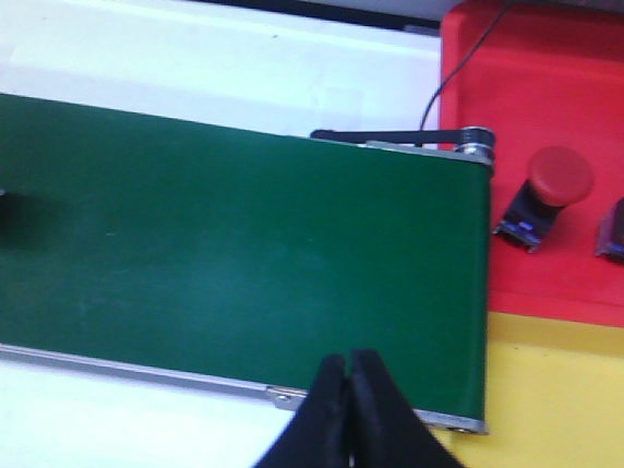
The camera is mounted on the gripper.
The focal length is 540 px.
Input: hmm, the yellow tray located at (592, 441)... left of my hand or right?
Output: Right
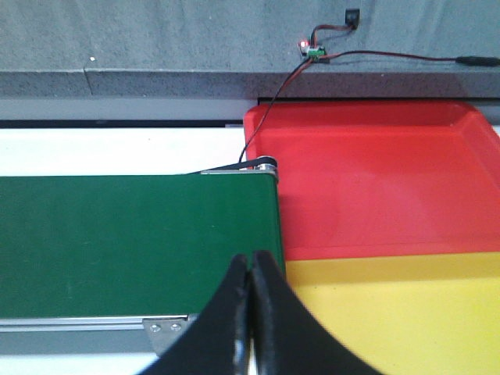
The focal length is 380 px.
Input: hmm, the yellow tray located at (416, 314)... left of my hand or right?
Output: Right
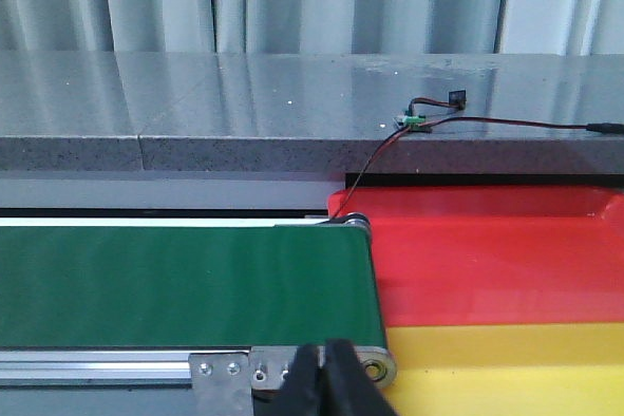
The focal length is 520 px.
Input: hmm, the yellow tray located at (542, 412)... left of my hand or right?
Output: Right
